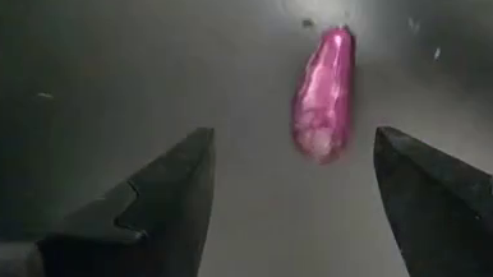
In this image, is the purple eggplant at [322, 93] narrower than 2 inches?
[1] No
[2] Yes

[2] Yes

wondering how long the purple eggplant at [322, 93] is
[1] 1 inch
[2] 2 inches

[2] 2 inches

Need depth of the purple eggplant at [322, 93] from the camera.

7 inches

